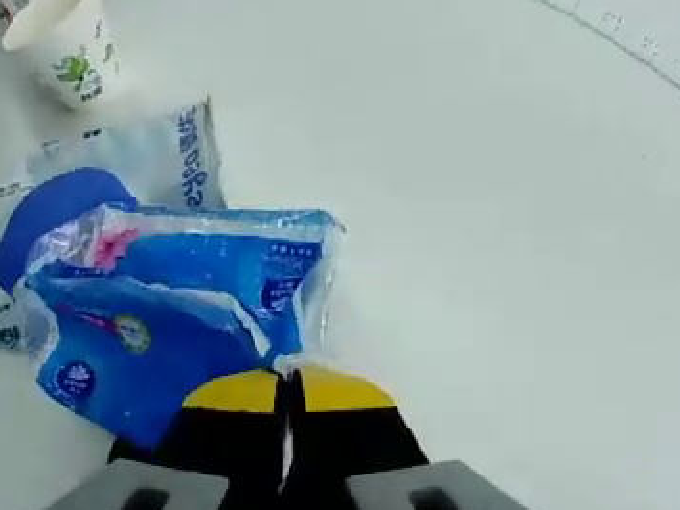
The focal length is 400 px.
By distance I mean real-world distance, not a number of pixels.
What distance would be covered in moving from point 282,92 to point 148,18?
0.537 feet

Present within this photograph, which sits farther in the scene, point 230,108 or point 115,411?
point 230,108

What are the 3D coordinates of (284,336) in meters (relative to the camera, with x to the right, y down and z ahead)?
(-0.017, 0.026, 0.123)

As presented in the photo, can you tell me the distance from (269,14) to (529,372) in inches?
11.18

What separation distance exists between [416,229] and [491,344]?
0.216ft

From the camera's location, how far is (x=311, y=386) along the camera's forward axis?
0.323 ft

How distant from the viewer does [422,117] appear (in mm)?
216

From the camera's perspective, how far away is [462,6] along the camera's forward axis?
25.2cm

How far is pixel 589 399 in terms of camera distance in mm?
159

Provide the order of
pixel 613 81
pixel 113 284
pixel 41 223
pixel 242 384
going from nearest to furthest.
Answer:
pixel 242 384 < pixel 113 284 < pixel 41 223 < pixel 613 81

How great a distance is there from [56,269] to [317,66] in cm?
19.1

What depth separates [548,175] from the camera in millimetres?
200

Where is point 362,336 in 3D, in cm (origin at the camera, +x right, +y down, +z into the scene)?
(1.1, 3.6, 17.7)

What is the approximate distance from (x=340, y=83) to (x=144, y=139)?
0.12 meters

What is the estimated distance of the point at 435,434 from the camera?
0.16 meters

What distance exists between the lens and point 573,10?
251 millimetres

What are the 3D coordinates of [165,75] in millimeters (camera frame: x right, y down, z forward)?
(-119, -122, 239)

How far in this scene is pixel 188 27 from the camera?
0.26 meters

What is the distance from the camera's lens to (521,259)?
7.28 inches

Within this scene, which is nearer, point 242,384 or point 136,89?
point 242,384

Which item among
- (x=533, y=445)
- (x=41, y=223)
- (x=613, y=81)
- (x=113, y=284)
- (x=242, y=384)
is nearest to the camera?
(x=242, y=384)

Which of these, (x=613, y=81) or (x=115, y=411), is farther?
(x=613, y=81)

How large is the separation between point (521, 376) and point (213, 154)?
0.18 metres
